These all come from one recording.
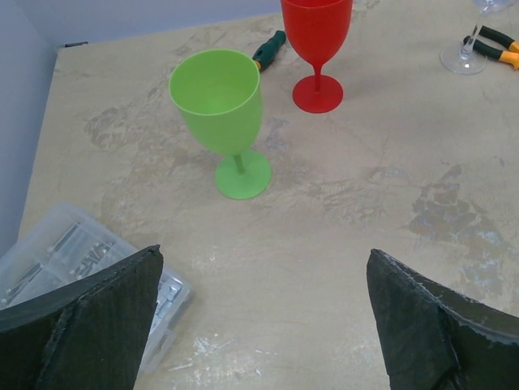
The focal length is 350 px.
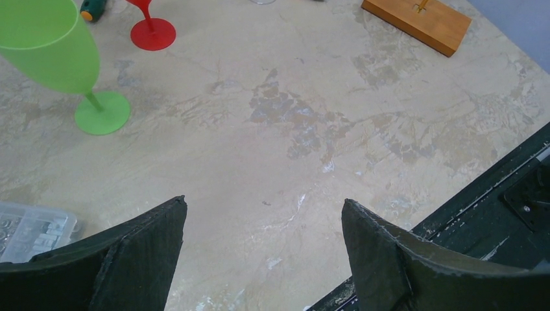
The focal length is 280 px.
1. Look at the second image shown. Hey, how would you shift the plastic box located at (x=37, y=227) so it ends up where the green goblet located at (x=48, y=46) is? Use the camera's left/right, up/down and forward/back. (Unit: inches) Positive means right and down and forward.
(2.3, -7.0, -2.1)
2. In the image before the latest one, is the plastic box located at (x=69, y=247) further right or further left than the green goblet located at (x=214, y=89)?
left
